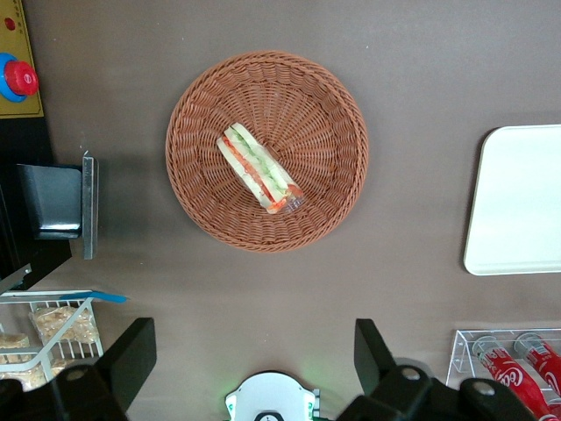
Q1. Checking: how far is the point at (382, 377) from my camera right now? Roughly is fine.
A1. 4 inches from the camera.

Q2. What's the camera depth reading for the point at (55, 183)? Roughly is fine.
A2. About 19 inches.

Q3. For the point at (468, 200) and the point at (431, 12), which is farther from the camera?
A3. It would be the point at (468, 200).

